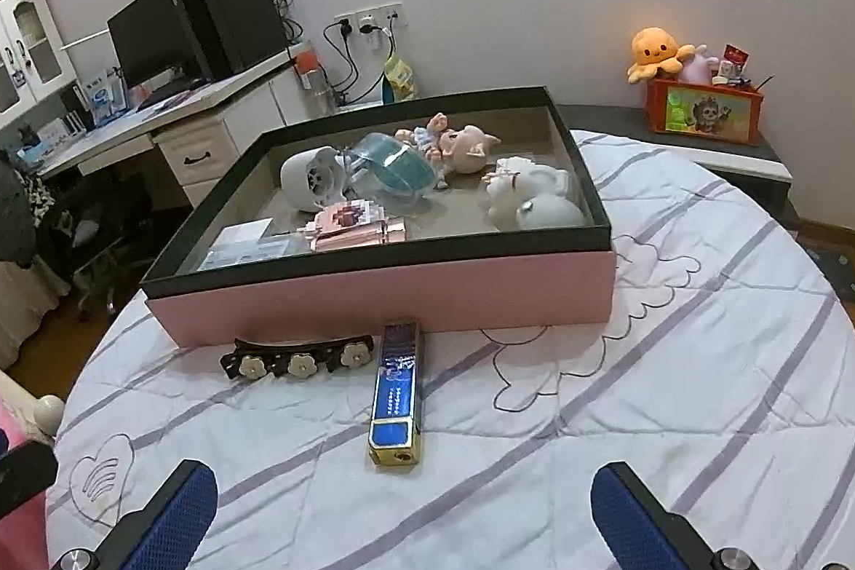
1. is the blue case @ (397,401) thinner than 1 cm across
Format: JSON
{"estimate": false}
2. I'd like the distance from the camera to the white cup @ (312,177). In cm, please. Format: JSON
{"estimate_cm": 33.2}
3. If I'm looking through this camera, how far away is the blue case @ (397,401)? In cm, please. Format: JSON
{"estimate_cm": 20.1}
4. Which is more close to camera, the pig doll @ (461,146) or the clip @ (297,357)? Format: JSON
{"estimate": "clip"}
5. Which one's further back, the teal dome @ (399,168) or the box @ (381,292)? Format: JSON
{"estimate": "teal dome"}
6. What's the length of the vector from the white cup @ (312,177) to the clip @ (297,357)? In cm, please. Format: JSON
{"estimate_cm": 16.8}
